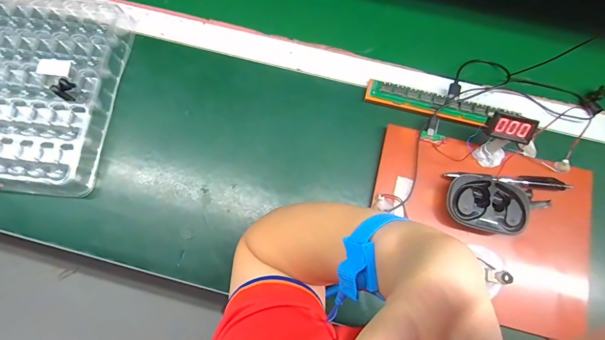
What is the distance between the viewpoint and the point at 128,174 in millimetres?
419

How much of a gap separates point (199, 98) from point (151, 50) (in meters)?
0.098

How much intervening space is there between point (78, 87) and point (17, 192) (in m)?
0.147

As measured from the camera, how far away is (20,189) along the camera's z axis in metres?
0.401

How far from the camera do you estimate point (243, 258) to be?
1.035ft

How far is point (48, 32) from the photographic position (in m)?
0.435

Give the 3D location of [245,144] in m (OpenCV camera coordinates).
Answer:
(-0.076, -0.035, 0.441)

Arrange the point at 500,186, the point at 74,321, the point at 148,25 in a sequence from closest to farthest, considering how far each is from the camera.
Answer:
the point at 500,186, the point at 148,25, the point at 74,321

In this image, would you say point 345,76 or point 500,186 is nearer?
point 500,186

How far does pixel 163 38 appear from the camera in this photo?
46.0 cm

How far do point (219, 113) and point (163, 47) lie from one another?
0.125 meters

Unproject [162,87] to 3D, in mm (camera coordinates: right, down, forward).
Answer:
(-192, -113, 452)

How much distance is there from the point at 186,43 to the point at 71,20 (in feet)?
0.500

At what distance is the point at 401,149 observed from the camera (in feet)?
1.332

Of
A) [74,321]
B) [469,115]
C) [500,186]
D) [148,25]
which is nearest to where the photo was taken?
[500,186]

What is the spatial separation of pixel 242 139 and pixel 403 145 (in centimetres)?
20.8

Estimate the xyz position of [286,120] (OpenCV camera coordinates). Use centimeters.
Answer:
(-2.2, -6.7, 44.5)

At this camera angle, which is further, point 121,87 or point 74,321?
point 74,321

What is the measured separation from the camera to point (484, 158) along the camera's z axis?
15.81 inches

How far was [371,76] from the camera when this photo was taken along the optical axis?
1.476 feet

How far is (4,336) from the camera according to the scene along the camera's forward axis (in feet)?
3.389

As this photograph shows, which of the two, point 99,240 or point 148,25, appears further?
point 148,25

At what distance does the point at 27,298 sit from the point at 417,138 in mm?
1324
